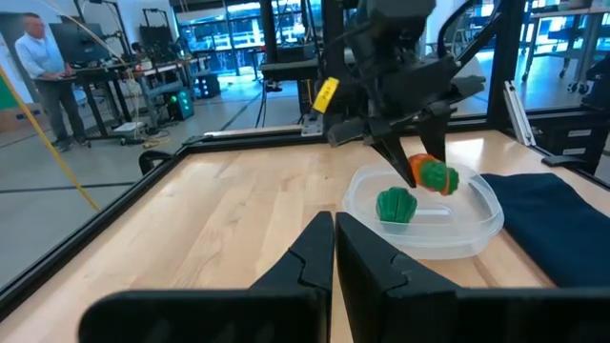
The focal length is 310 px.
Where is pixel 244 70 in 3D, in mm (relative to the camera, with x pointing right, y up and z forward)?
(-927, 1516, 4524)

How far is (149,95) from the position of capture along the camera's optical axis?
383.0 cm

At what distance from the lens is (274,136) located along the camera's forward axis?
75.5cm

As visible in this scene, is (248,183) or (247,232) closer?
(247,232)

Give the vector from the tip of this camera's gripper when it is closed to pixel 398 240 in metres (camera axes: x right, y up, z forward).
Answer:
(0.085, -0.050, 0.213)

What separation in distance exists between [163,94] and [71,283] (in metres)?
4.430

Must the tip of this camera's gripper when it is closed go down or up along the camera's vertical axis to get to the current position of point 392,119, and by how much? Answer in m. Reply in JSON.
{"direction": "up", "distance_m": 0.081}

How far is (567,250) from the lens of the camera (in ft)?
1.016

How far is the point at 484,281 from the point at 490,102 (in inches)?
20.08

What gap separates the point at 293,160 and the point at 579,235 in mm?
462

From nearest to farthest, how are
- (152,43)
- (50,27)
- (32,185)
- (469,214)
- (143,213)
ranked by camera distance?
(469,214) → (143,213) → (32,185) → (50,27) → (152,43)

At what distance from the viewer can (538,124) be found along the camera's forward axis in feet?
2.210

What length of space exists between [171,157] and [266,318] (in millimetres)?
714

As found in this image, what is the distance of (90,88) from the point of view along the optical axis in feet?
11.928

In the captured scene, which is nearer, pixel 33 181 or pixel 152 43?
pixel 33 181

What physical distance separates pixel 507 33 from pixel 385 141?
0.472 metres

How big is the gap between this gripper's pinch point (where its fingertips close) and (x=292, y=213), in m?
0.347

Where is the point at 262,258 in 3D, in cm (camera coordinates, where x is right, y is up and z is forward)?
(-5.3, -10.0, 36.6)

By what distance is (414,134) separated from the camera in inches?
27.49

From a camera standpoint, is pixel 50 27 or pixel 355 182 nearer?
pixel 355 182

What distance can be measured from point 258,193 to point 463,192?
1.040 ft

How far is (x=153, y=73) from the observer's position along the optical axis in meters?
3.914

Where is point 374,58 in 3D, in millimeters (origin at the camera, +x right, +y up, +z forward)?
(73, 126, 336)

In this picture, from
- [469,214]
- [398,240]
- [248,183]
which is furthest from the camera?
[248,183]

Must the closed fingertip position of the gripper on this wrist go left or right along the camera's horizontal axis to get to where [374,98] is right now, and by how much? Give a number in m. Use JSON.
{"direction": "right", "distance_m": 0.064}

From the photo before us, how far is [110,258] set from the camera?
1.299ft

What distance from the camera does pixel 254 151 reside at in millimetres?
720
